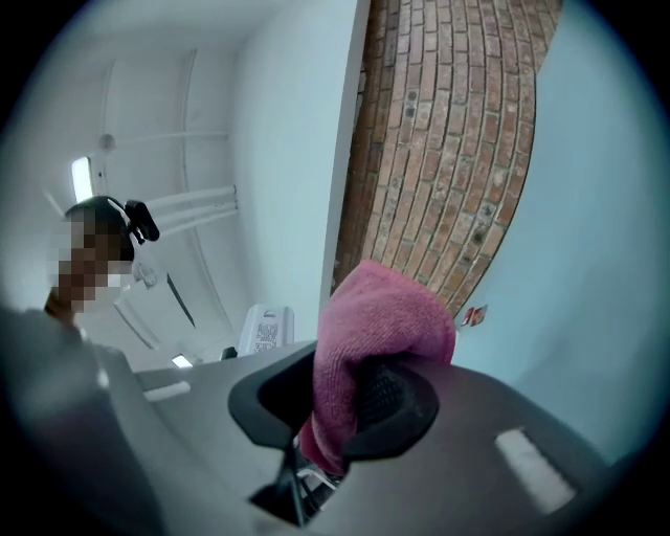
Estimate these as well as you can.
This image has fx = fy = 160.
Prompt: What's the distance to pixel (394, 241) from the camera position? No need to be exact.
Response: 66 cm.

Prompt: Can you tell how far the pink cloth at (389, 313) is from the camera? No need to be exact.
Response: 8 cm.

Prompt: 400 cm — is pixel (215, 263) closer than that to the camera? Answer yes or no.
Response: Yes.

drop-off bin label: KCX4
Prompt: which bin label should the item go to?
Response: KCX4

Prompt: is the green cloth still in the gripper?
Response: the cloth there is pink, not green

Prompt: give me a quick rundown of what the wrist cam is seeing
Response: A black gripper is holding a pink cloth over a grey surface, with a white object lying off to the right. A person with a blurred face and a head-mounted device is on the left. Behind are pale walls, a section of brick and a white ceiling with lights.

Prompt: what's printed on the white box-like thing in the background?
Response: a QR-style code

